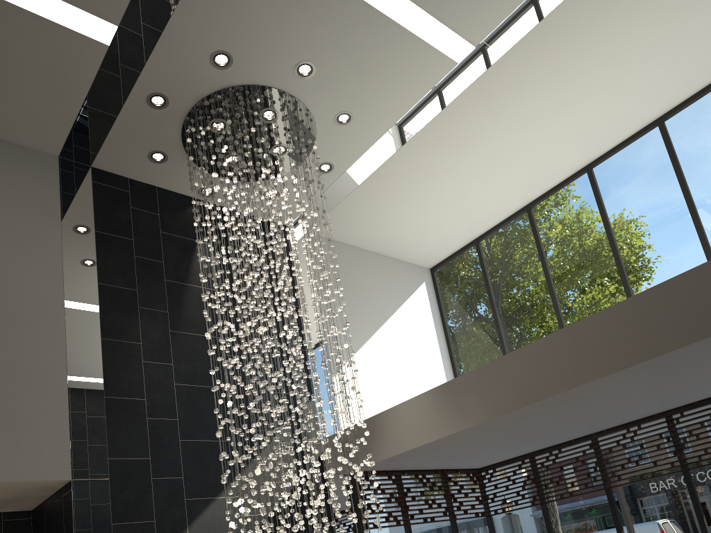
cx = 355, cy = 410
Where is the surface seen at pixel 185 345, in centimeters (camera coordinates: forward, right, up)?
(594, -168, 65)

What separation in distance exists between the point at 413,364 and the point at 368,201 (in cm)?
219

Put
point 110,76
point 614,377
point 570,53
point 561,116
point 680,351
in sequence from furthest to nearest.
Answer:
point 561,116
point 570,53
point 110,76
point 614,377
point 680,351

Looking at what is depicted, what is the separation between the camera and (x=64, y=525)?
494 cm

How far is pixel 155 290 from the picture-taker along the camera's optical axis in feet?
19.4

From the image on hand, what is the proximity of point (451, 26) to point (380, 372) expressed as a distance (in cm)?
382

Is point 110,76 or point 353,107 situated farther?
point 353,107

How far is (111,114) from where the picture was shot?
17.5 ft

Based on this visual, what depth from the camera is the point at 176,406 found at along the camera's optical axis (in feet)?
18.6

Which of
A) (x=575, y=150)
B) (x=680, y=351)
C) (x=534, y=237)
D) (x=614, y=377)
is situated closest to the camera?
(x=680, y=351)

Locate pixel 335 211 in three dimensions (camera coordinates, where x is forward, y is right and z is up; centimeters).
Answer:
(728, -24, 242)

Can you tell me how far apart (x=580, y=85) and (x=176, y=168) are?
4127mm

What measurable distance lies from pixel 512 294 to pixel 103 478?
5.56m

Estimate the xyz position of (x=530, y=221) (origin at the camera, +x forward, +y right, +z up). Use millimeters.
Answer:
(7791, 2282, 2464)

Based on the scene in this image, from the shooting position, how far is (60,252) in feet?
17.7

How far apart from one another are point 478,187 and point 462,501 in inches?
154

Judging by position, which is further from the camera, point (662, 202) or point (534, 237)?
point (534, 237)

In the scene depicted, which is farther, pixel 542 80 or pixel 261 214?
pixel 261 214

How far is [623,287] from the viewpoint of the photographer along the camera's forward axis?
22.5 ft

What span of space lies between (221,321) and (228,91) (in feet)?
6.77

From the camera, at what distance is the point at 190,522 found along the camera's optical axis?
539cm

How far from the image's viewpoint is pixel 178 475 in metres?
5.46

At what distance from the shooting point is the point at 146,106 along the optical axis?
5.31m
